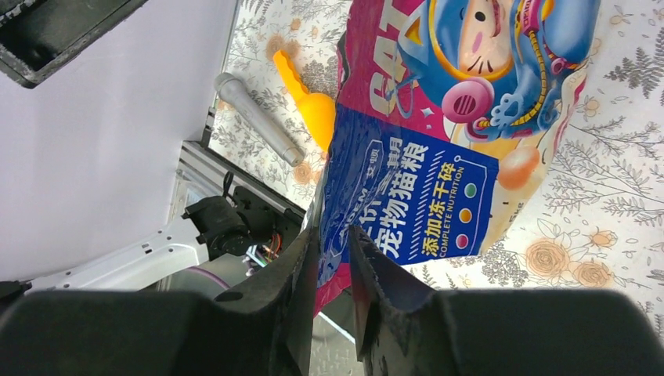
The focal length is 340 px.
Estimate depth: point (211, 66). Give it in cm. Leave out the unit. 72.5
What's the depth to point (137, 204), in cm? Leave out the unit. 74.1
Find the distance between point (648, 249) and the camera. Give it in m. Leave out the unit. 0.316
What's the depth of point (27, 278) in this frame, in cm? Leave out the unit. 63.7
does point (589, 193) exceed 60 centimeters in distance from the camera no
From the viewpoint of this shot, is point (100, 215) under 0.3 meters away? no
